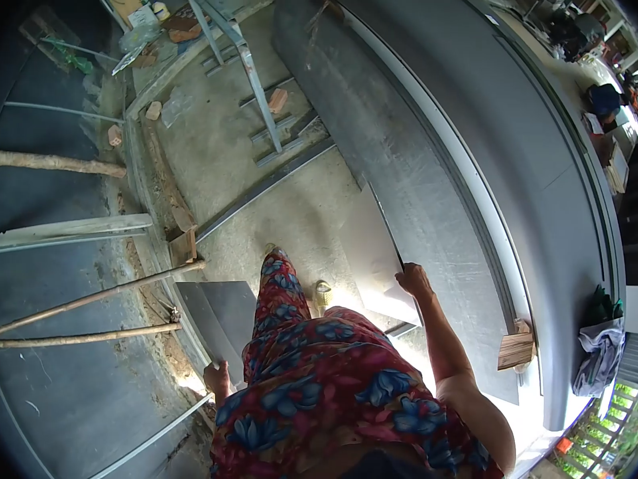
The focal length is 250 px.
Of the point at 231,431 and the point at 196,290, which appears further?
the point at 196,290

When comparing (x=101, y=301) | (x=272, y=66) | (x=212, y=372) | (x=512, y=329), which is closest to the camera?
(x=212, y=372)

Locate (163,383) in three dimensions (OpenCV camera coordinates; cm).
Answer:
(-92.2, 84.3, 104.9)

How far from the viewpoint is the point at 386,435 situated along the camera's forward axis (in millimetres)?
160

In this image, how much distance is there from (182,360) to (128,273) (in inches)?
25.97

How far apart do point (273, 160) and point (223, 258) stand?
59.3cm

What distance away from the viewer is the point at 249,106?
4.119 ft

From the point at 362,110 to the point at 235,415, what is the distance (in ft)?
3.437

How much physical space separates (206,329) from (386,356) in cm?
54.2

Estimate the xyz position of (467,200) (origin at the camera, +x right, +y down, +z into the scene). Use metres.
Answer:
(0.480, -0.126, 0.689)

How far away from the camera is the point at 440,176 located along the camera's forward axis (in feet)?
2.408

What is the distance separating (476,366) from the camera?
2.863 ft

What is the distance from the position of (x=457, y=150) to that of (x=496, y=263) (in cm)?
39.4

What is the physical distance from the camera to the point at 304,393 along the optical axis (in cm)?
23.1

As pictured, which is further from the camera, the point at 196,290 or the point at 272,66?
the point at 272,66

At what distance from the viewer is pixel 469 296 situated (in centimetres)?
80.0

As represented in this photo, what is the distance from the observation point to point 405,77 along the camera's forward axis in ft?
2.196

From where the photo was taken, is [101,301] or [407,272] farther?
[101,301]

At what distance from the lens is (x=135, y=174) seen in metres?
1.133

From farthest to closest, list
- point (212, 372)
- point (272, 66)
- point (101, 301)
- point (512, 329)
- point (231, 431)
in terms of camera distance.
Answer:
point (272, 66) → point (101, 301) → point (512, 329) → point (212, 372) → point (231, 431)

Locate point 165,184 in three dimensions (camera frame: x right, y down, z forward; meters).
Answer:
(-0.881, -0.318, 1.196)

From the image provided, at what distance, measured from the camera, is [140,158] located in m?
1.206

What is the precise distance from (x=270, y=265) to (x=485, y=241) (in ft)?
2.257
